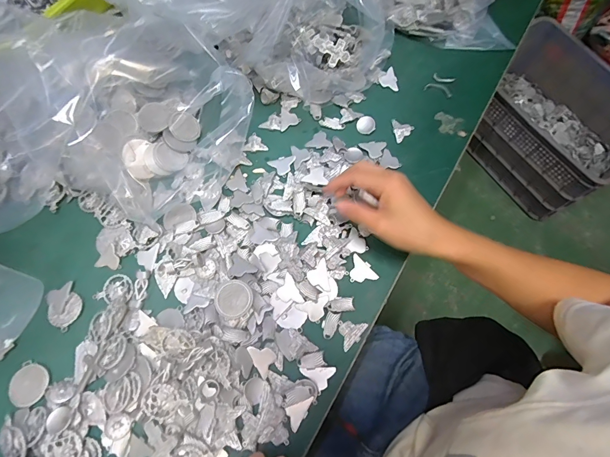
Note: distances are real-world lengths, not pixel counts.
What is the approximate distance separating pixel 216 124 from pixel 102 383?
1.070 ft

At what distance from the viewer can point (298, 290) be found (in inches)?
14.98

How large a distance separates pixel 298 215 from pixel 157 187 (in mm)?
180

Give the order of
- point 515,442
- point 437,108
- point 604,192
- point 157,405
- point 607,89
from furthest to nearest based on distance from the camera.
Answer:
point 604,192 → point 607,89 → point 437,108 → point 157,405 → point 515,442

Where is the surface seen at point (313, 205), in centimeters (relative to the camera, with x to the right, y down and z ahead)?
(1.1, -2.7, 41.6)

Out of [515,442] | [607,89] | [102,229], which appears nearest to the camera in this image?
[515,442]

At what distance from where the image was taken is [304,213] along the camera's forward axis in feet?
1.37

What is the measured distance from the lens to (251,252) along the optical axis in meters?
0.41

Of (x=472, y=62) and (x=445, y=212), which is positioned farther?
(x=445, y=212)

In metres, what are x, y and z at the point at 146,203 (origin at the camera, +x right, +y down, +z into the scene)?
(-0.192, -0.030, 0.429)

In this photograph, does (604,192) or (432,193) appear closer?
(432,193)

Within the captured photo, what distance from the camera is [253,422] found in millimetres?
345

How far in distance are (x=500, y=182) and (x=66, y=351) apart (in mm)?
1302

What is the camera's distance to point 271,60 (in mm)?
463

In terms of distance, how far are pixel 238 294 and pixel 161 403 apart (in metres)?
0.12

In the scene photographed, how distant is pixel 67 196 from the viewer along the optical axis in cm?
43.5

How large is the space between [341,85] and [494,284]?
1.026 ft

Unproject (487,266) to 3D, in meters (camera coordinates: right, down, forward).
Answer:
(0.176, 0.037, 0.336)

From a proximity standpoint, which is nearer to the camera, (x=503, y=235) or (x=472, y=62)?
(x=472, y=62)

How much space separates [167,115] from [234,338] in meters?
0.28

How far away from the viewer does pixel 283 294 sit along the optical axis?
1.255 ft

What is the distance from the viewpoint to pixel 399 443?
1.360ft

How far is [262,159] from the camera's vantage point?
0.45 meters
